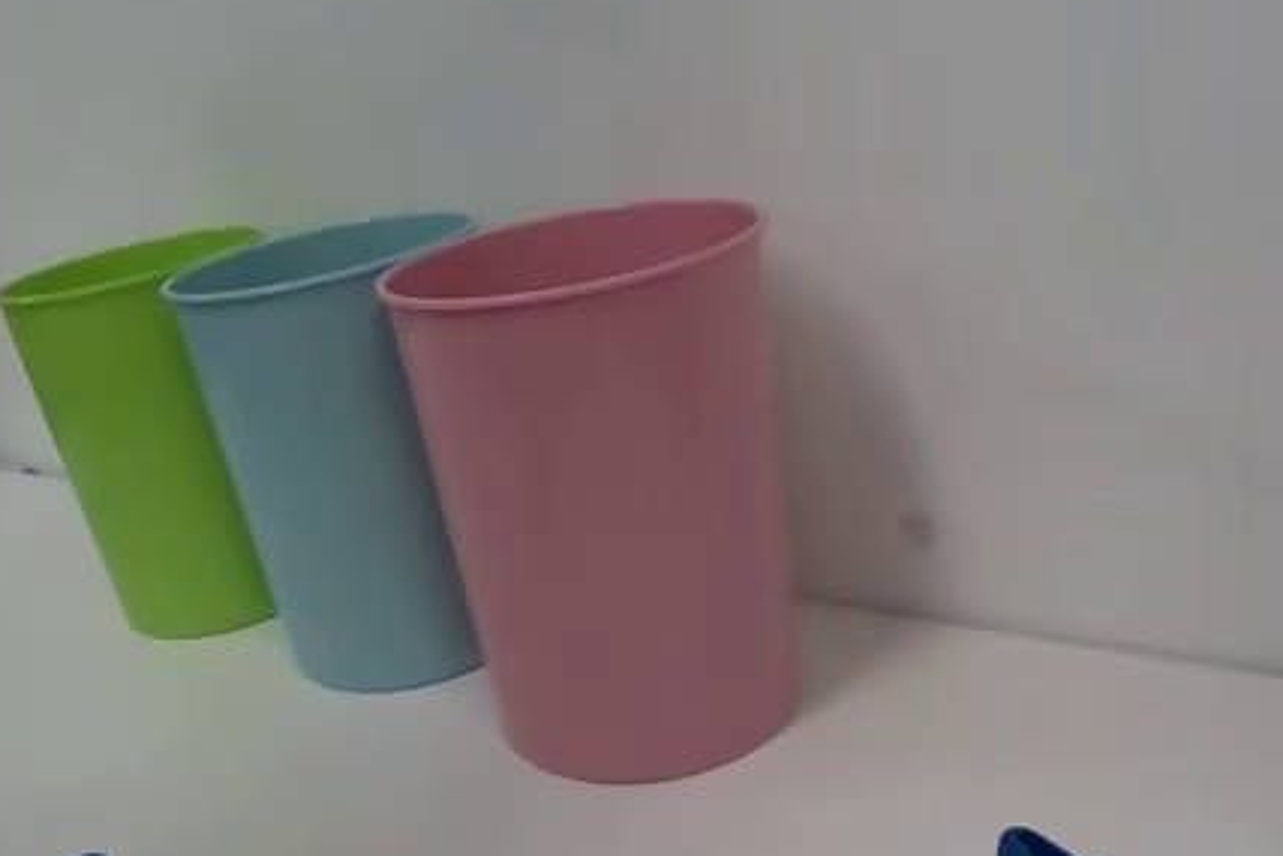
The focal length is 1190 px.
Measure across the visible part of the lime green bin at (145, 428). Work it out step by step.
Actual size ≈ 25.4 cm
Edges: (126, 249), (142, 633)
Size in pixels = sqrt((142 - 126)^2 + (633 - 249)^2) = 384 px
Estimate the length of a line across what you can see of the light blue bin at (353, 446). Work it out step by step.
Actual size ≈ 26.1 cm
Edges: (319, 230), (325, 687)
Size in pixels = sqrt((325 - 319)^2 + (687 - 230)^2) = 457 px
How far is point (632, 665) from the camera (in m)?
0.496
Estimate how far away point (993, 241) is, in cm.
50.1
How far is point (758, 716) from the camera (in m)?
0.524
